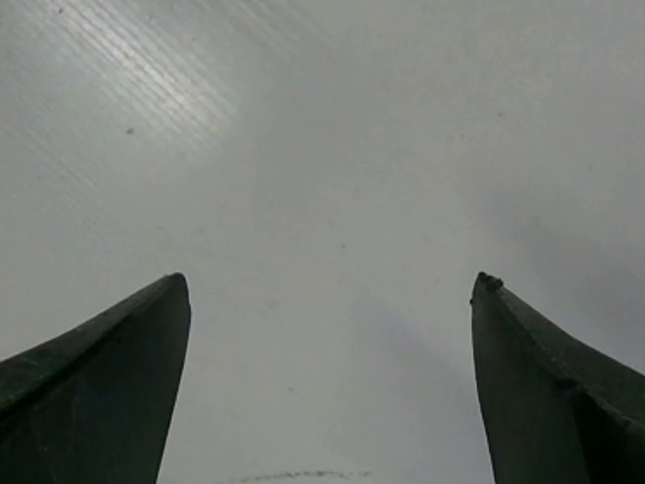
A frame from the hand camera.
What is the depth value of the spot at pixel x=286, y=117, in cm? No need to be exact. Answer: Around 29 cm
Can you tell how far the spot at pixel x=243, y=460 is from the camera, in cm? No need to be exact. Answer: Around 34 cm
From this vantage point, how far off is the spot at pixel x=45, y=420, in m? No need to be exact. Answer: Around 0.08 m
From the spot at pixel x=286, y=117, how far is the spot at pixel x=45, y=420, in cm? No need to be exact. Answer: Around 22 cm
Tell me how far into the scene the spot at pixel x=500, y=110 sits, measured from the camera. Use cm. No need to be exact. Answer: Around 28 cm
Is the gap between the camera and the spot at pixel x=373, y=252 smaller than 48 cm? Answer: Yep
